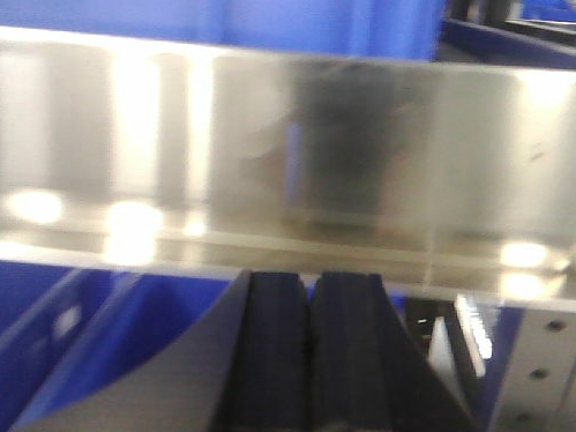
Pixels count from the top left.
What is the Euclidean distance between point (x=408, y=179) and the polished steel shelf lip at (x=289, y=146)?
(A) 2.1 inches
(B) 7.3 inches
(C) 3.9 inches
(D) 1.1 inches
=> (A)
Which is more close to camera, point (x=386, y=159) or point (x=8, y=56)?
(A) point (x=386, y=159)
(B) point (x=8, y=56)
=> (B)
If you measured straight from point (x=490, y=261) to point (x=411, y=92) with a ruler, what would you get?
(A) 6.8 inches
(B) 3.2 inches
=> (B)
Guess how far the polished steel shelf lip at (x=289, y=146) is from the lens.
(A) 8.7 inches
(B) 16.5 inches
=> (A)
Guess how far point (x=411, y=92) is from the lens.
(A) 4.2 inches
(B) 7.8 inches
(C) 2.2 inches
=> (B)
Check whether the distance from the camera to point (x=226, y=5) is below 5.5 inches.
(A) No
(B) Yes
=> (A)
